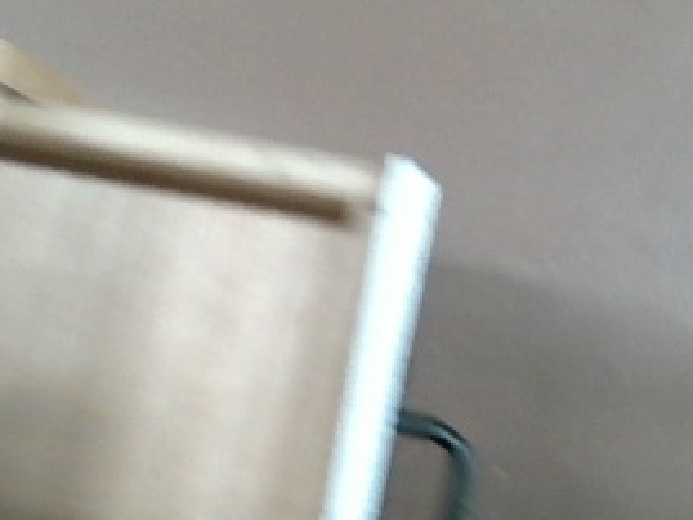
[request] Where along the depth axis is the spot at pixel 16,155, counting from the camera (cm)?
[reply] 31.0 centimeters
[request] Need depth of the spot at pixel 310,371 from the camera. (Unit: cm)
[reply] 32.3 centimeters
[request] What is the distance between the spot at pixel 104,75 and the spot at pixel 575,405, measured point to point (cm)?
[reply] 27.3 centimeters
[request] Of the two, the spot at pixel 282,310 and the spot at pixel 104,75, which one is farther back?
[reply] the spot at pixel 104,75
